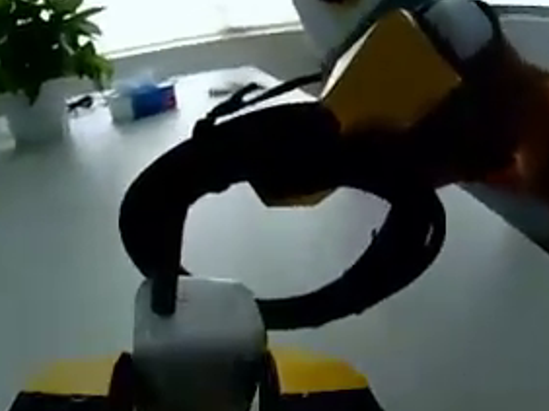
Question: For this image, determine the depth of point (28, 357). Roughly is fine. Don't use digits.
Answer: eight inches

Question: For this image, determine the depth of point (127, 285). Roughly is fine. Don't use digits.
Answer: eleven inches

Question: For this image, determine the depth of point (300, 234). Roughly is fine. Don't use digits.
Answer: thirteen inches

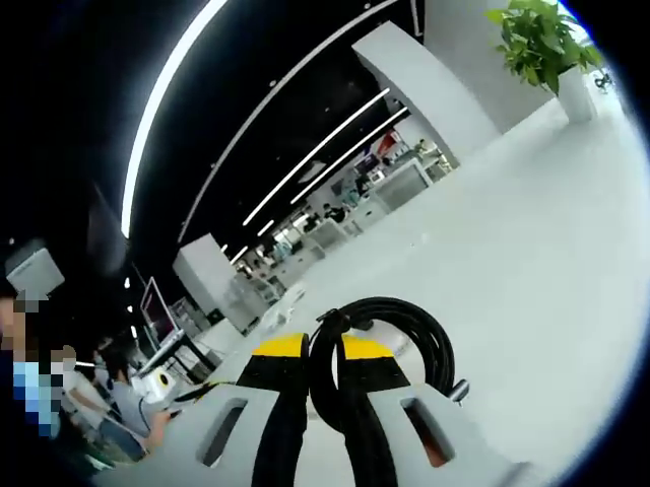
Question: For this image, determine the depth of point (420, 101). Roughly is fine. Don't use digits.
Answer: eighty-nine inches

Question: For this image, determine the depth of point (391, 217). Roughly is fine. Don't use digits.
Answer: thirty-eight inches

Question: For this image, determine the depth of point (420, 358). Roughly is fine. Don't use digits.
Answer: eight inches

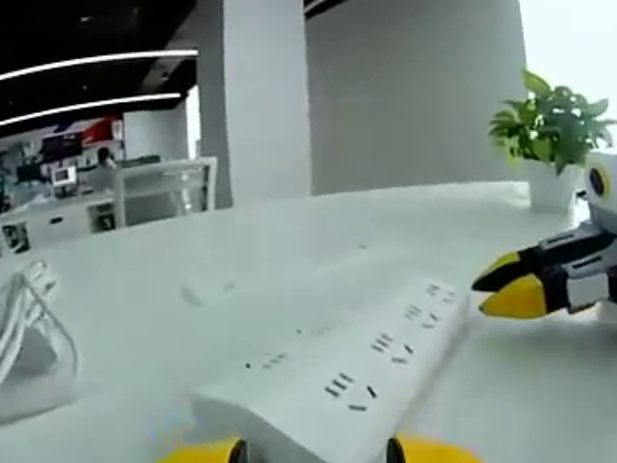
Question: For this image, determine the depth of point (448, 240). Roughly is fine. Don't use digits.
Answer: twenty-one inches

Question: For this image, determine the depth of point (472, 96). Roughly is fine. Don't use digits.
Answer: ninety-three inches

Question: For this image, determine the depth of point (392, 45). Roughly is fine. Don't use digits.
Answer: one hundred eleven inches

